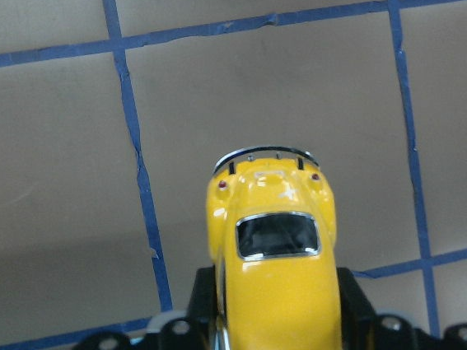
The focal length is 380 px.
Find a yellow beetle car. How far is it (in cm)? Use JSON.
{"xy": [271, 221], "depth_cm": 14.0}
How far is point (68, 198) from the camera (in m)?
0.320
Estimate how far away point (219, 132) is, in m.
0.328
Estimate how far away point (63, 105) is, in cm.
31.5
